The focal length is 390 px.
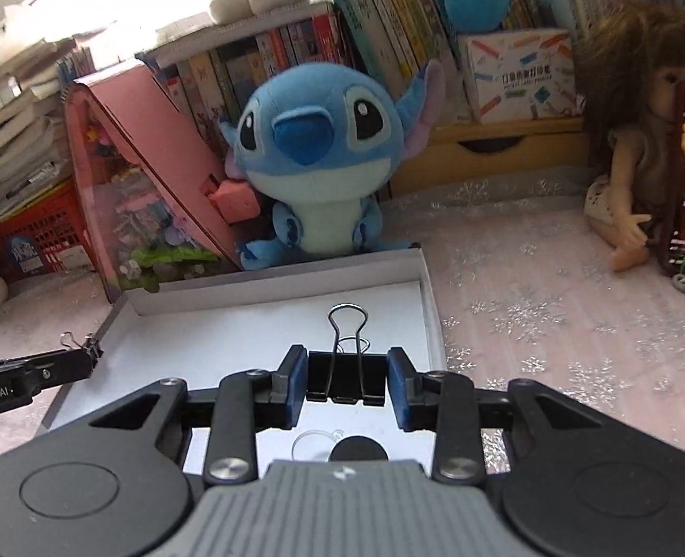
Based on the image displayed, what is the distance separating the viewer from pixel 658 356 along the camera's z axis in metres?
0.207

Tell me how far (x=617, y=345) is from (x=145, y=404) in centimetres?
28.2

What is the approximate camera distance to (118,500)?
45 mm

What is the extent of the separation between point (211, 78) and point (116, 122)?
0.513 ft

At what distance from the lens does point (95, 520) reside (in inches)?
1.58

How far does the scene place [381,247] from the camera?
34.2 cm

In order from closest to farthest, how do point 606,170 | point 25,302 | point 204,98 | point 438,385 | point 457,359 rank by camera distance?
point 438,385 → point 457,359 → point 606,170 → point 204,98 → point 25,302

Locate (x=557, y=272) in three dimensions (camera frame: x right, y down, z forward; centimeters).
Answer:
(18.1, -0.3, 29.9)

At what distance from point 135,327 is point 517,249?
1.244ft

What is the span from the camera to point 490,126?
37.3 centimetres

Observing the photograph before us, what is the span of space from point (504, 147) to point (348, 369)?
1.108ft

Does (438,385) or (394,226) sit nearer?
(438,385)

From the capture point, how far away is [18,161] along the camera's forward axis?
0.377 m

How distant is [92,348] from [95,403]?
1.98 inches

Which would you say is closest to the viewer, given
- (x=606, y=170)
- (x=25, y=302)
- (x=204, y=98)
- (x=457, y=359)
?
(x=457, y=359)

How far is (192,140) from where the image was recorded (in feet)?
1.218

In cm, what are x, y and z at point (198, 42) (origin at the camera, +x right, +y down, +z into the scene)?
(-15.8, -25.6, 35.6)

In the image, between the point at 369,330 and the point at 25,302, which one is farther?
the point at 25,302

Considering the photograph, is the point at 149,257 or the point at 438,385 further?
the point at 149,257

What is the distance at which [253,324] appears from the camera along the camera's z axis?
332 millimetres

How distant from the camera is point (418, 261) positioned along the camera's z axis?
31.8 centimetres

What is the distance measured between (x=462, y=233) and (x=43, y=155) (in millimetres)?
508

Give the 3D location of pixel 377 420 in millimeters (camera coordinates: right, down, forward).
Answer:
(22, 89, 236)
